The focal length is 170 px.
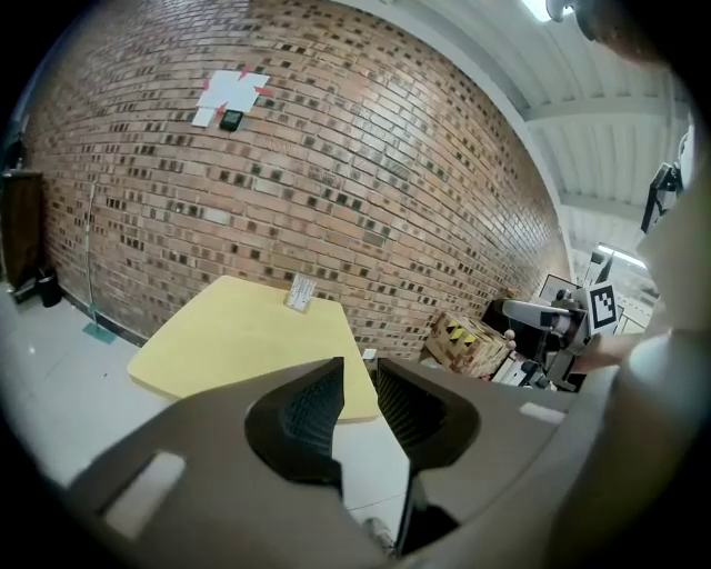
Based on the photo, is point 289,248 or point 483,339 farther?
point 483,339

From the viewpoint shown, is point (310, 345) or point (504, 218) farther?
point (504, 218)

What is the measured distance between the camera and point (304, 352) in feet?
1.550

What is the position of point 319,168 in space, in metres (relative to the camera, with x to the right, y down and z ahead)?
(-0.165, -0.490, 0.639)

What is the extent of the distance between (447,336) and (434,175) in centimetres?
103.6

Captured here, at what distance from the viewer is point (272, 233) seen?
68.9 centimetres

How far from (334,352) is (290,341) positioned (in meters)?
0.148

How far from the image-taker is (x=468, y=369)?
86.9 cm

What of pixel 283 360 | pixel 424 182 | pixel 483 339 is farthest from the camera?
pixel 483 339

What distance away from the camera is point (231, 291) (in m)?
0.594

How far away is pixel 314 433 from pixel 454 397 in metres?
0.072

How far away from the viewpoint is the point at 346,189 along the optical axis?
703 millimetres

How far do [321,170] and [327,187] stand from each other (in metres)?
0.078

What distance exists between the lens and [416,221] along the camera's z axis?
2.800 ft

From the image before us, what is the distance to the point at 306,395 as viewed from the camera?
0.207ft

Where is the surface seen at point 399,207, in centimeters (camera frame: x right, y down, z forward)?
(21.3, -37.5, 79.9)

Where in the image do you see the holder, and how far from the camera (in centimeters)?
(300,291), 67.0 centimeters

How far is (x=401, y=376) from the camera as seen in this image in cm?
7.7
